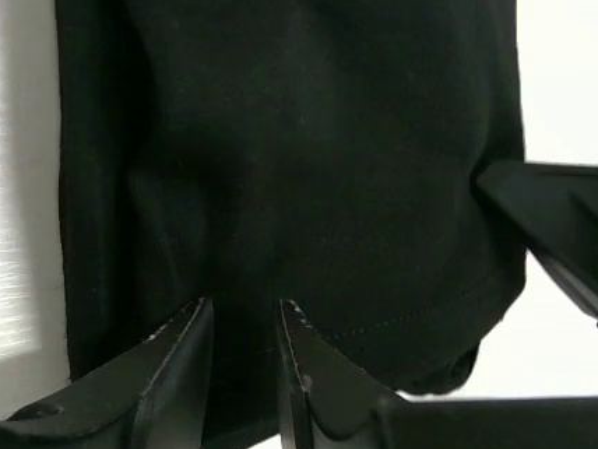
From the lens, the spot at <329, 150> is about 17.3 centimetres away.
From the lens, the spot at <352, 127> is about 18.2 centimetres away.
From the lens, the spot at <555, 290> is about 40.5 centimetres away.
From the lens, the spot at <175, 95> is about 12.8 centimetres away.
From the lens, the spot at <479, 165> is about 23.4 centimetres away.
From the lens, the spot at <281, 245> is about 16.1 centimetres away.
